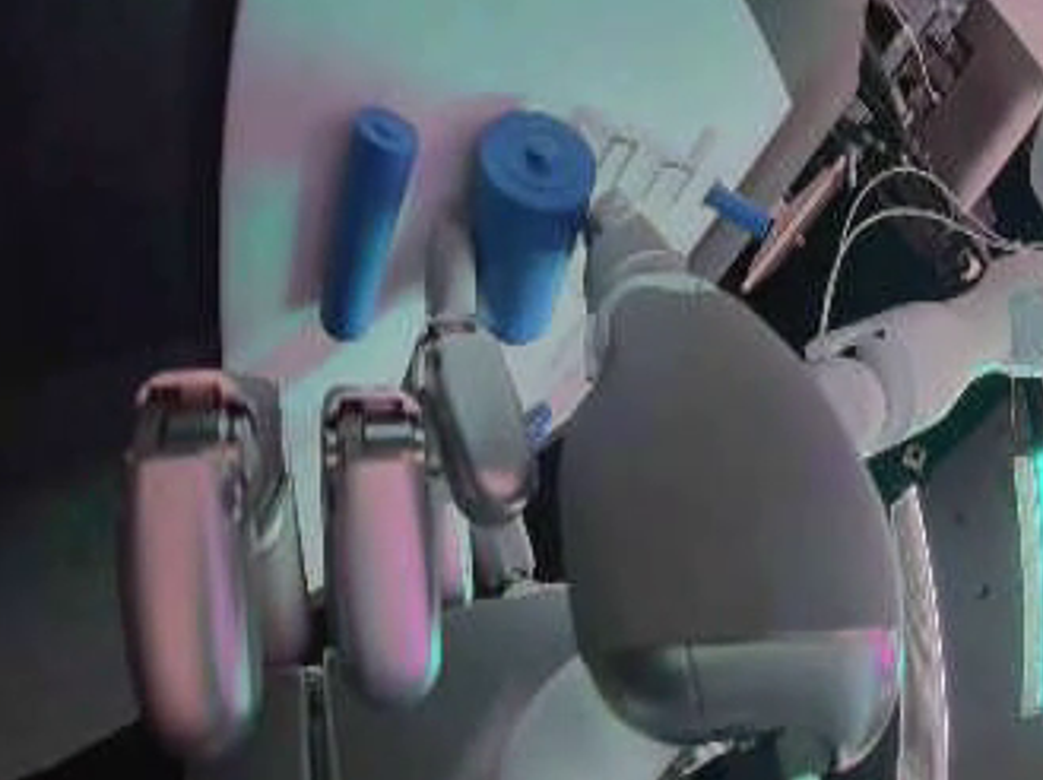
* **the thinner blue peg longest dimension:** 0.05 m
